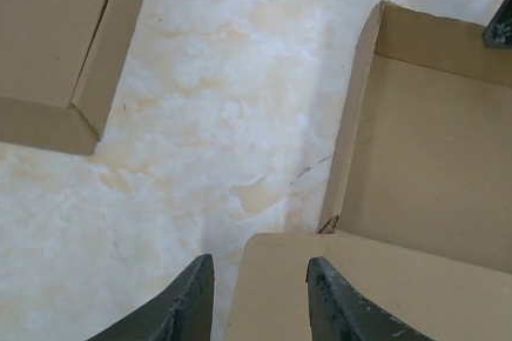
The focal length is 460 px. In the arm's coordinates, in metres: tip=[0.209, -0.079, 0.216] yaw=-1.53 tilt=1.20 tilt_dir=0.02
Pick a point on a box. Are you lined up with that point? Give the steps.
Box: at (7, 25)
Going straight down, the gripper lands at: (258, 319)
Error right in the picture ≈ -0.184 m
Error up in the picture ≈ 0.206 m
Picture right, in the arm's axes = (cos(yaw), sin(yaw)) = (cos(-1.53), sin(-1.53)) = (0.041, -0.999)
Picture up, in the arm's axes = (-sin(yaw), cos(yaw)) = (0.999, 0.041)
Move = error right · picture right + error up · picture up = -0.184 · (0.041, -0.999) + 0.206 · (0.999, 0.041) = (0.198, 0.192) m
Target = tip + move = (0.209, -0.079) + (0.198, 0.192) = (0.407, 0.113) m
Length of the move = √(0.198² + 0.192²) = 0.276 m
Lined up (within 0.02 m)? 0.276 ≥ 0.02, so no
